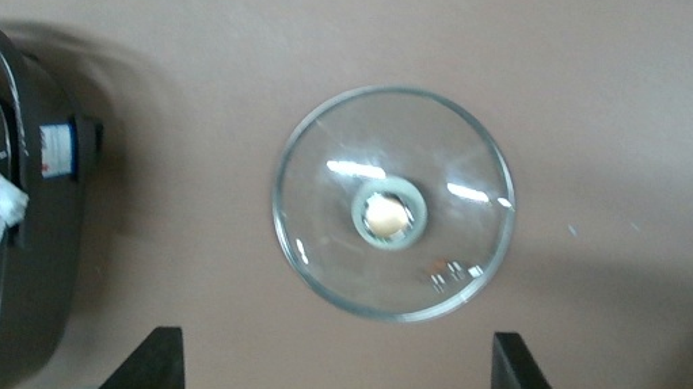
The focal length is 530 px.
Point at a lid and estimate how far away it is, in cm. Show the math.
Pixel: (328, 157)
Endpoints: (273, 204), (514, 204)
Size in the image = 514 - 273 = 241 px
Physical size ≈ 24.6 cm
Depth = focal length · physical size / size in the image = 530 · 24.6 / 241 = 54.1 cm
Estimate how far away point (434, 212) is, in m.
0.532
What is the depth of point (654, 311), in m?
0.519
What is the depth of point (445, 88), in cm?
51.9
